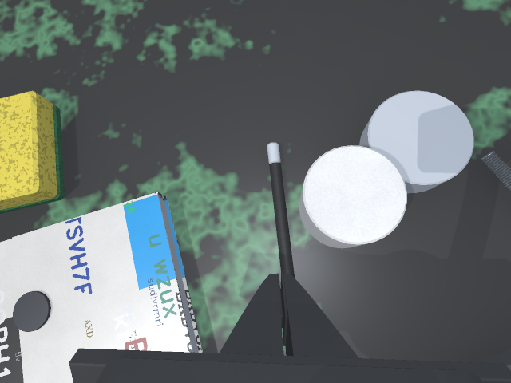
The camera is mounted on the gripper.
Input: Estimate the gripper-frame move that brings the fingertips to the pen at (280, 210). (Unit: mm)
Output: 3 mm right, 17 mm up, 49 mm forward.
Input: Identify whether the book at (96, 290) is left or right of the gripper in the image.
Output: Left.
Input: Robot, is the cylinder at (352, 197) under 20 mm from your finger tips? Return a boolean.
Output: False
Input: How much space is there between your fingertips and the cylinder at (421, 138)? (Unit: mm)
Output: 111 mm.
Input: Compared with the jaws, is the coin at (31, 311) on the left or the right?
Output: Left.
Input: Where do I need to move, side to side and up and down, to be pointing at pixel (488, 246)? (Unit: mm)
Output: 119 mm right, 1 mm up.
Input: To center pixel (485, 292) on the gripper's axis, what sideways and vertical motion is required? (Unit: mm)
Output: 114 mm right, 20 mm down.
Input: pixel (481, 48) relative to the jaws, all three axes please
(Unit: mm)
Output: 134 mm right, 110 mm up, 105 mm forward.
